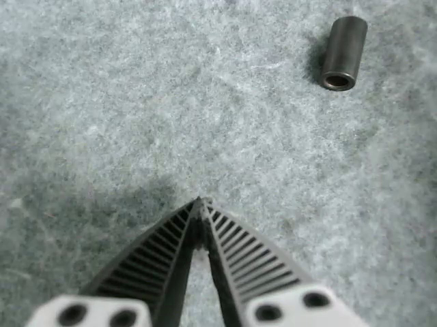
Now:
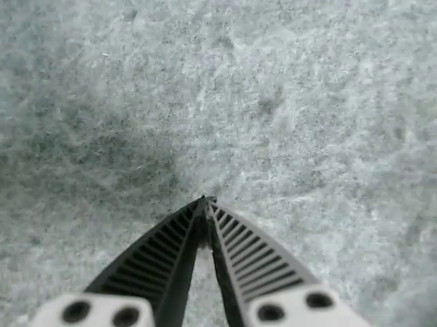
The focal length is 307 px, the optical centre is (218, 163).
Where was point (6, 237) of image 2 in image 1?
[4, 132]
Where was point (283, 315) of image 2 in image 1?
on the gripper
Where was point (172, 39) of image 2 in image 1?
out of view
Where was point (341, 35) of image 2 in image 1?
out of view
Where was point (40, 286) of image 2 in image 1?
[35, 174]
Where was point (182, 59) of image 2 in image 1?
out of view
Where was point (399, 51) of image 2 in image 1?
out of view
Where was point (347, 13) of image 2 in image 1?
out of view
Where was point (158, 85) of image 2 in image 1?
out of view
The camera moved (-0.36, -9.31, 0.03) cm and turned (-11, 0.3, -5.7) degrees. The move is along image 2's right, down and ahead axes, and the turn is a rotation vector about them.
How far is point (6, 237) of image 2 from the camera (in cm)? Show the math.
In image 1: (4, 132)
Lens distortion: small
With the camera's turn undone = (4, 132) rotated by (11, -0.3, 5.7) degrees = (-1, 48)
Shift in y = 48 − 237 = -189 px
Pixels from centre = 48 − 163 = -115 px
Depth = (focal length × move down − pixels from centre × move ahead) / shift = (307 × (-9.31) − (-115) × 0.03) / (-189) = (-2858.17 − (-3.45)) / (-189) = -2854.72 / (-189) = 15.1 cm
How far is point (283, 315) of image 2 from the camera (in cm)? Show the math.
In image 1: it moves with the camera, so can't triangulate
Depth by eye ≈ 7.1 cm
